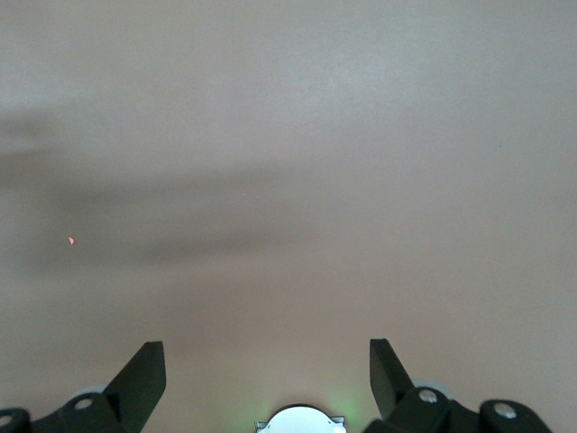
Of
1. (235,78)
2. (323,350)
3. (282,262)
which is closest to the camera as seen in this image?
(235,78)

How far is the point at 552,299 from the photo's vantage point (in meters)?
0.644

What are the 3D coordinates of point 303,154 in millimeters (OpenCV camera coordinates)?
(21, -104, 574)

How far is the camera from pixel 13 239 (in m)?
0.631

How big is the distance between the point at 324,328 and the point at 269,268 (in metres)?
0.164

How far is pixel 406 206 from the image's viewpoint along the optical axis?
597 mm

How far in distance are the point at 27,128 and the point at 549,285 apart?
3.127 feet

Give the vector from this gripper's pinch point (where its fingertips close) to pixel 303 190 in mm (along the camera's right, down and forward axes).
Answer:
(32, -106, 429)

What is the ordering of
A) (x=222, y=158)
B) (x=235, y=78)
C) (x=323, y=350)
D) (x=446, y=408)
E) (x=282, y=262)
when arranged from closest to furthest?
(x=446, y=408)
(x=235, y=78)
(x=222, y=158)
(x=282, y=262)
(x=323, y=350)

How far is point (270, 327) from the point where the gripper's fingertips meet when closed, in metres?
0.534

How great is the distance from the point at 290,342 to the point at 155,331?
267 mm

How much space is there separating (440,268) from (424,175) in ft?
0.579

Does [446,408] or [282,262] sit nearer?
[446,408]

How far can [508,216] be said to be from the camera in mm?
598

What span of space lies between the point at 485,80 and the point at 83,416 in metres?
0.626

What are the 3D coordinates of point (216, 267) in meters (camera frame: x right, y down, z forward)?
(-0.135, 0.091, 0.639)

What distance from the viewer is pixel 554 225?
60.1 centimetres

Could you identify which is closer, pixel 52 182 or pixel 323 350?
pixel 52 182

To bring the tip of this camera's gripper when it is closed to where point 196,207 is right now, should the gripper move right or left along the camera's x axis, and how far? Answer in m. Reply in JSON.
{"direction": "left", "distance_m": 0.152}

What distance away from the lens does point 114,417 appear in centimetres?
9.7

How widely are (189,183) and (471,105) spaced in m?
0.474

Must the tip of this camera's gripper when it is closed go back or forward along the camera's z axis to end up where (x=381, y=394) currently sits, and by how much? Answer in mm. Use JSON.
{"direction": "back", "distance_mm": 33}

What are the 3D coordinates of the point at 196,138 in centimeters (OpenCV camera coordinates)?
(-15.5, -13.0, 57.1)

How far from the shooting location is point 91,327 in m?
0.684

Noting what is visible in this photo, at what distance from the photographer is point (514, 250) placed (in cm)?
61.6

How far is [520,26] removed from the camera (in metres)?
0.511
